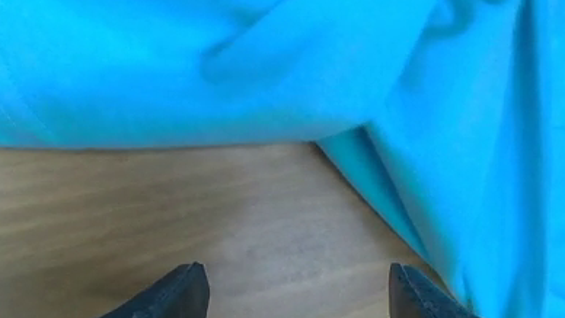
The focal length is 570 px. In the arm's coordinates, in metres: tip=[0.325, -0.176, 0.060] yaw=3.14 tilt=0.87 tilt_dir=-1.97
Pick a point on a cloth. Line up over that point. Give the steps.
Cloth: at (538, 80)
Spot straight below the gripper: (241, 247)
Error right in the image ≈ 0.114 m
Error up in the image ≈ 0.058 m
Image right, in the arm's axes = (cos(yaw), sin(yaw)) = (cos(3.14), sin(3.14)) = (-1.000, 0.002)
Image up, in the arm's axes = (-sin(yaw), cos(yaw)) = (-0.002, -1.000)
Move = error right × image right + error up × image up = 0.114 × (-1.000, 0.002) + 0.058 × (-0.002, -1.000) = (-0.114, -0.058) m
Goal = tip + move = (0.325, -0.176) + (-0.114, -0.058) = (0.211, -0.234) m
Length of the move = √((-0.114)² + (-0.058)²) = 0.128 m
Lined up before moving (within 0.02 m)? 0.128 ≥ 0.02, so no
